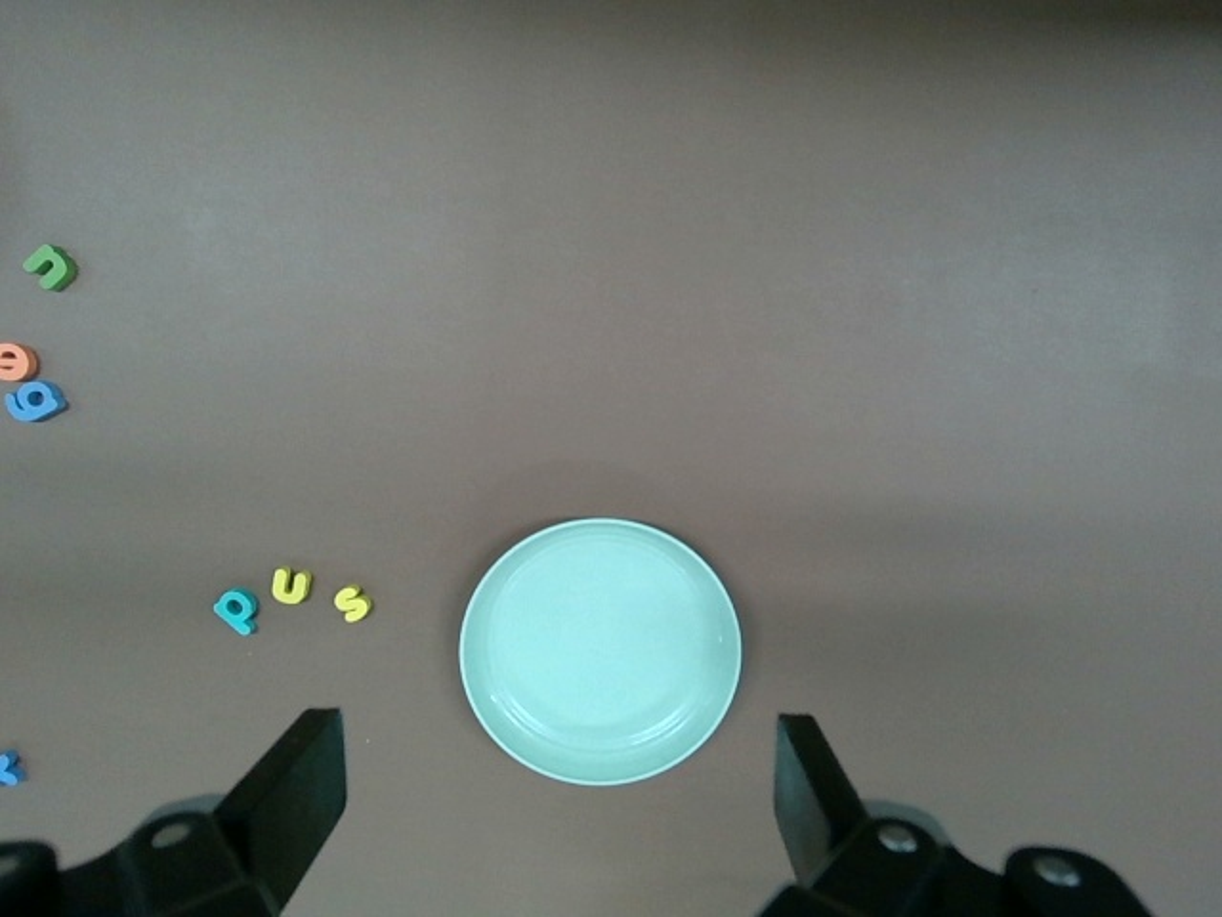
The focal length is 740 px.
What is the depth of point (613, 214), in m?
0.499
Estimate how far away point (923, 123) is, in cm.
49.3
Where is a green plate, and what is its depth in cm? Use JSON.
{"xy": [602, 652], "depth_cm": 53.9}
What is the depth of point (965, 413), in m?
0.522
